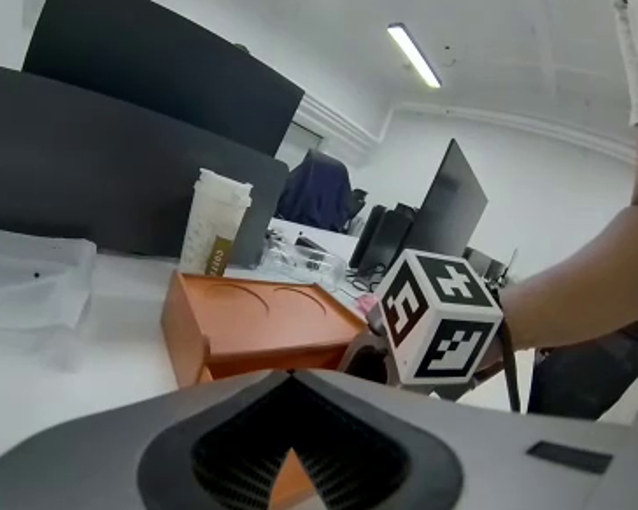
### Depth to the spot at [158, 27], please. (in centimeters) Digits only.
34.7

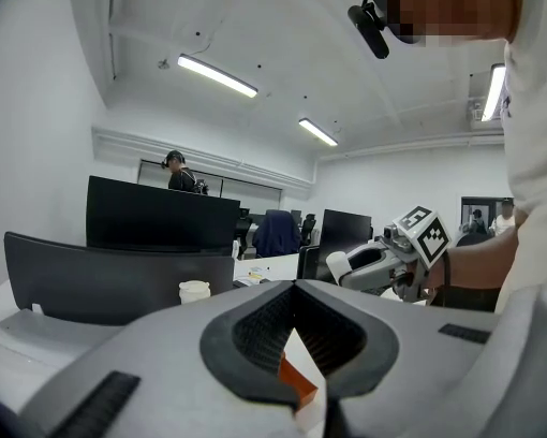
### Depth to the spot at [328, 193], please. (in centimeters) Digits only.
429.6

